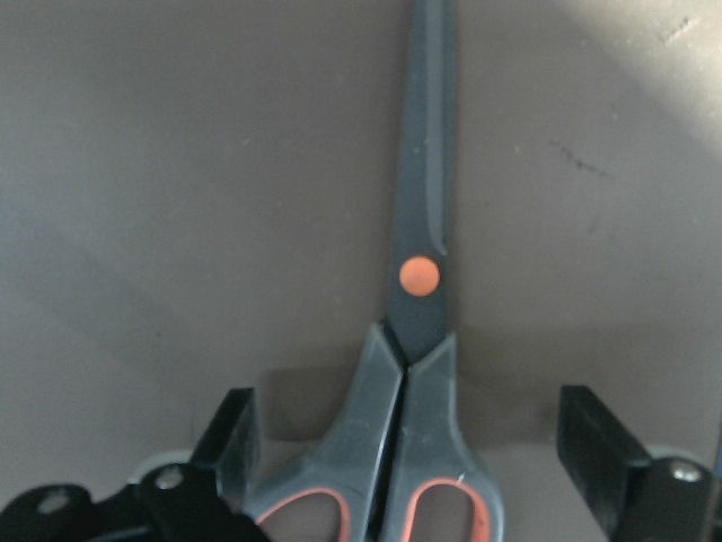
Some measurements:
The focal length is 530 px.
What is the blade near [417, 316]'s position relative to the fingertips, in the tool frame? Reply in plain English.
Travel 1 millimeter right, 31 millimeters up and 18 millimeters back.

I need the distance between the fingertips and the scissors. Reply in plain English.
My estimate: 21 millimeters.

